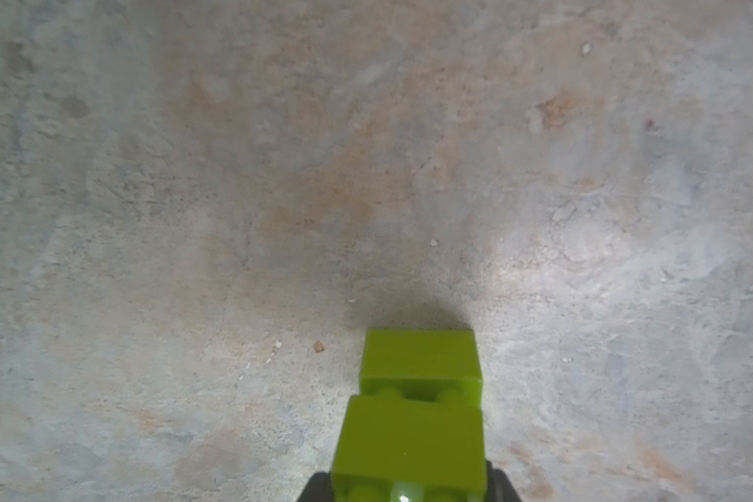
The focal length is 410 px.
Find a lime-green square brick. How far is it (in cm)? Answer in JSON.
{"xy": [410, 452], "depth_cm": 8.5}
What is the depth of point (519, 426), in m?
0.13
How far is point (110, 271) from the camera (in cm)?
10.7
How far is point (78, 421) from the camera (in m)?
0.13
